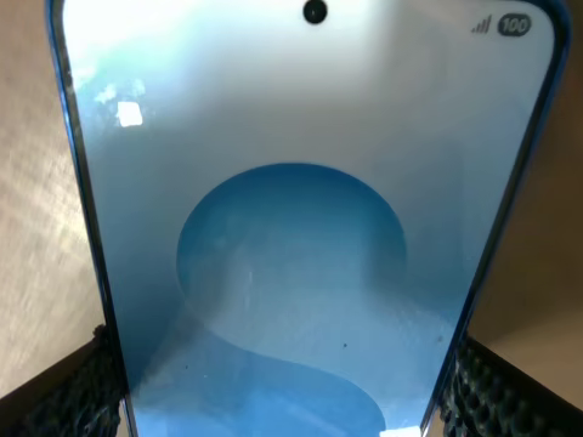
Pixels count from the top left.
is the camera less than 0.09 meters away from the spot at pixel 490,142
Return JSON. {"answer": true}
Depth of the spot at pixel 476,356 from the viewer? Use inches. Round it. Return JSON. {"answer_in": 3}
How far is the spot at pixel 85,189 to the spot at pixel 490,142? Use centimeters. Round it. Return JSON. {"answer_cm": 7}
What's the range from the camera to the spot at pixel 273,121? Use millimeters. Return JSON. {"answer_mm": 66}
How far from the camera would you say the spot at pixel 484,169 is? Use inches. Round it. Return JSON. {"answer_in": 3}
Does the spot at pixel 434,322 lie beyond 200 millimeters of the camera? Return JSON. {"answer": false}
